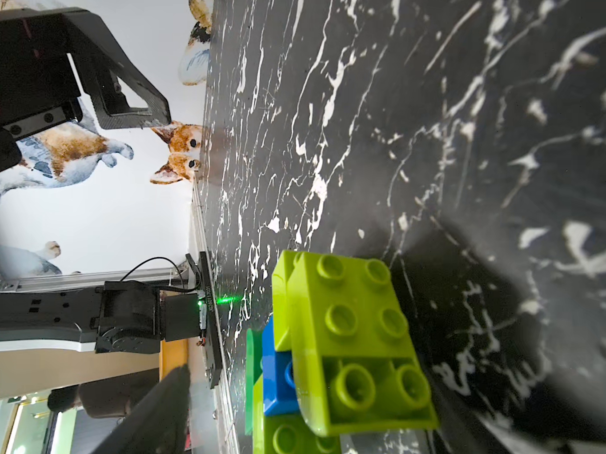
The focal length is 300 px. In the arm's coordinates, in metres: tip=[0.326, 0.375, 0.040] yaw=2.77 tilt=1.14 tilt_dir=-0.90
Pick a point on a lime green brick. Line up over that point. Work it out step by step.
Lime green brick: at (286, 446)
Going straight down, the gripper lands at: (382, 361)
Gap right in the picture ≈ -0.008 m
Gap up in the picture ≈ -0.024 m
Picture right, in the arm's axes = (cos(yaw), sin(yaw)) = (cos(2.77), sin(2.77)) = (-0.932, 0.363)
Picture up, in the arm's axes = (-sin(yaw), cos(yaw)) = (-0.363, -0.932)
Move = gap right × picture right + gap up × picture up = -0.008 × (-0.932, 0.363) + (-0.024) × (-0.363, -0.932) = (0.016, 0.019) m
Goal = tip + move = (0.326, 0.375) + (0.016, 0.019) = (0.342, 0.394) m
Length of the move = √(0.016² + 0.019²) = 0.025 m
Lined up already (within 0.02 m)? 0.025 ≥ 0.02, so no
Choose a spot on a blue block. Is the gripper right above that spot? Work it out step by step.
Blue block: at (278, 383)
Going straight down, the gripper lands at: (382, 361)
Gap right in the picture ≈ -0.011 m
Gap up in the picture ≈ -0.003 m
Picture right, in the arm's axes = (cos(yaw), sin(yaw)) = (cos(2.77), sin(2.77)) = (-0.932, 0.363)
Picture up, in the arm's axes = (-sin(yaw), cos(yaw)) = (-0.363, -0.932)
Move = gap right × picture right + gap up × picture up = -0.011 × (-0.932, 0.363) + (-0.003) × (-0.363, -0.932) = (0.011, -0.001) m
Goal = tip + move = (0.326, 0.375) + (0.011, -0.001) = (0.337, 0.374) m
Length of the move = √(0.011² + (-0.001)²) = 0.011 m
Lined up (within 0.02 m)? 0.011 < 0.02, so yes
